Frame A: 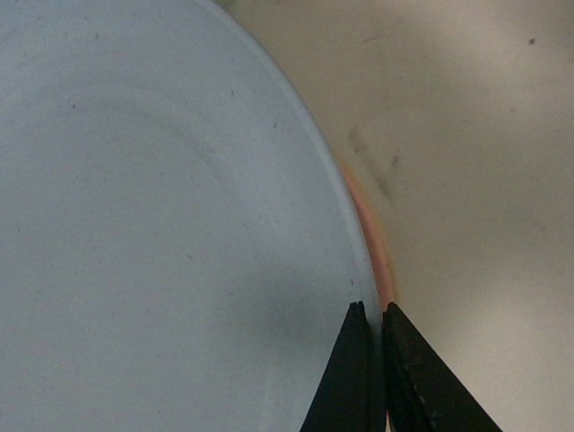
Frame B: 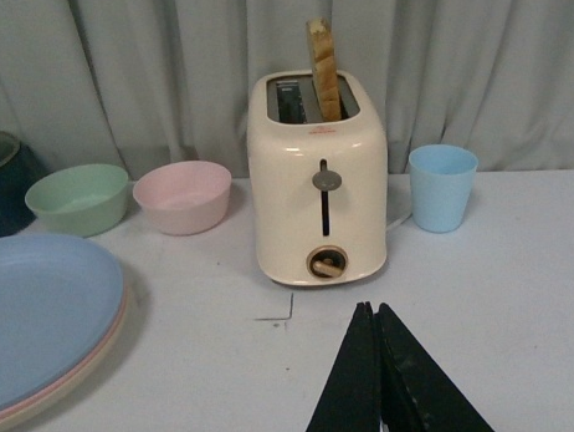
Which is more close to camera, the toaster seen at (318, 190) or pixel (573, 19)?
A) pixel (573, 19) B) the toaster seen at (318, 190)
B
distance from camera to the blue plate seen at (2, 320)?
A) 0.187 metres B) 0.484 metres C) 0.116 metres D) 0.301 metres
B
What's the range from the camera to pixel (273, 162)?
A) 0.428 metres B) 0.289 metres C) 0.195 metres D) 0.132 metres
A
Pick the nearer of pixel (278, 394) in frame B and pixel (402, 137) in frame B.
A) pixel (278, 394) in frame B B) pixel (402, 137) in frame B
A
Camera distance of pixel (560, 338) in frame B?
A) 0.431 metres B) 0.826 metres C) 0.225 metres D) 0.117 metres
A
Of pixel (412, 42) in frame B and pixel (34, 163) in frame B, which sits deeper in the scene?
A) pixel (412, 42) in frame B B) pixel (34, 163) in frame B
B
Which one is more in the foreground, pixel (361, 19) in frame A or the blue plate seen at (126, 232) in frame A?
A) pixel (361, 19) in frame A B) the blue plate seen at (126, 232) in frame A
B
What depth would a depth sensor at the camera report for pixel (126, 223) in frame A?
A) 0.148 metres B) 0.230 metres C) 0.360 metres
A
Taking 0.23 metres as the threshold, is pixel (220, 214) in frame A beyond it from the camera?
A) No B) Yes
A
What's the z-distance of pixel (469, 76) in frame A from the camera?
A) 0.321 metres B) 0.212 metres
B
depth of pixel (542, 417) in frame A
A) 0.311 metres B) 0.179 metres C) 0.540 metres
B
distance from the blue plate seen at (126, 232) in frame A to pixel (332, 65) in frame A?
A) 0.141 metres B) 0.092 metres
A
